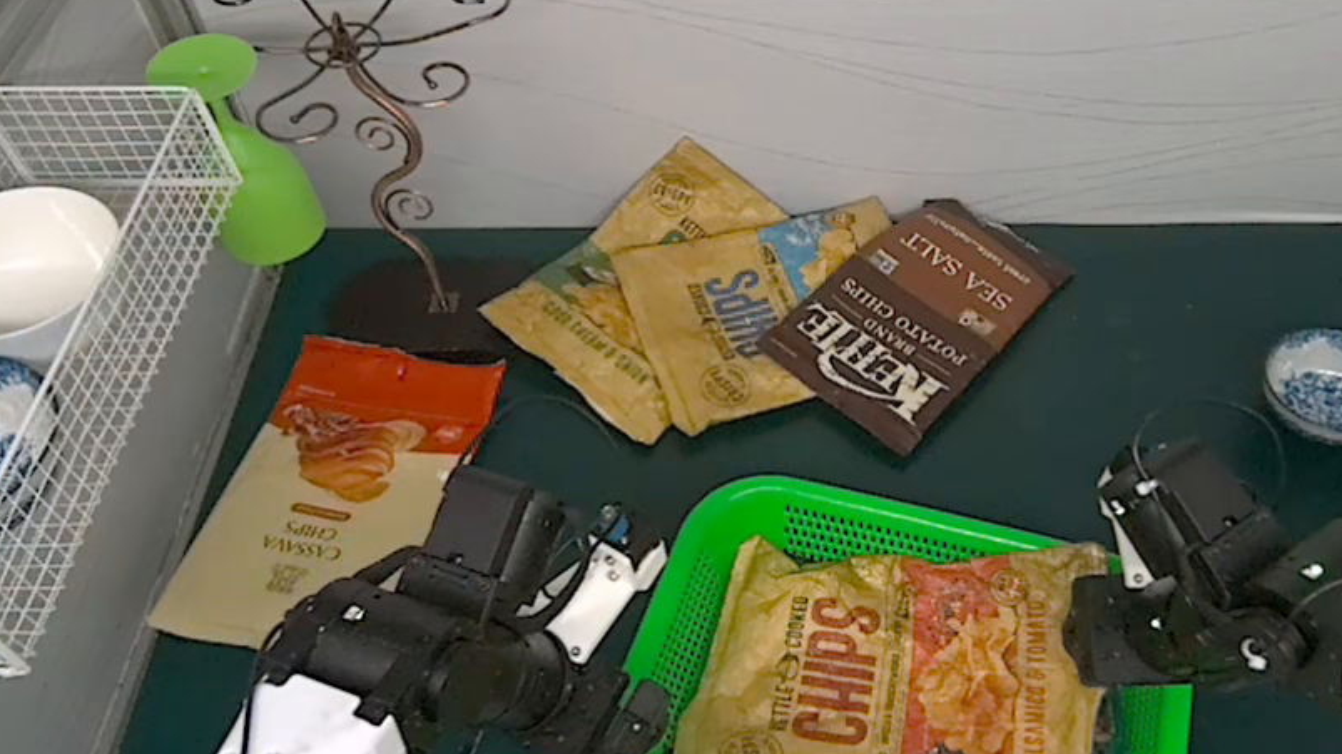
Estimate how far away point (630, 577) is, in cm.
72.8
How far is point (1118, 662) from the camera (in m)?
0.74
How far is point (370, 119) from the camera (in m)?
0.99
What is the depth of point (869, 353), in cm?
111.5
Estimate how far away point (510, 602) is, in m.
0.63
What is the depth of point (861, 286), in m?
1.17
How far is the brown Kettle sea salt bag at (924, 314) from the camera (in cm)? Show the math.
True size ≈ 19.3 cm
Opposite edges: (849, 251), (1000, 378)
Size in pixels = √((1000 - 849)² + (378 - 251)²) = 197 px
Focal length ≈ 1220 px
Distance from the camera = focal length · true size / size in pixels = 1220 · 19.3 / 197 = 119.5 cm
